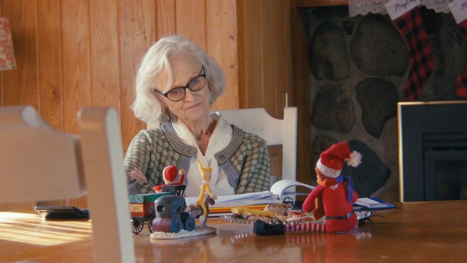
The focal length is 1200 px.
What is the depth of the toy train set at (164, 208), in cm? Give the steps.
Edges: (130, 216), (203, 210)
Physical size parallel to the image plane ~ 13.8 cm
Apparent size = sqrt((203 - 130)**2 + (216 - 210)**2) = 73 px
Distance = focal length * physical size / apparent size = 1200 * 13.8 / 73 = 226.8 cm
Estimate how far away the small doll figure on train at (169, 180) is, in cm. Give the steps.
Edges: (153, 187), (185, 176)
Physical size parallel to the image plane ~ 6.6 cm
Apparent size = sqrt((185 - 153)**2 + (187 - 176)**2) = 34 px
Distance = focal length * physical size / apparent size = 1200 * 6.6 / 34 = 232.9 cm
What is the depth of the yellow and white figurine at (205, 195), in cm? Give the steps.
Edges: (204, 167), (203, 225)
Physical size parallel to the image plane ~ 11.2 cm
Apparent size = sqrt((204 - 203)**2 + (225 - 167)**2) = 58 px
Distance = focal length * physical size / apparent size = 1200 * 11.2 / 58 = 231.7 cm
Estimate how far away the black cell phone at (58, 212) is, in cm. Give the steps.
Edges: (35, 211), (89, 211)
Physical size parallel to the image plane ~ 11.2 cm
Apparent size = 89 - 35 = 54 px
Distance = focal length * physical size / apparent size = 1200 * 11.2 / 54 = 248.9 cm
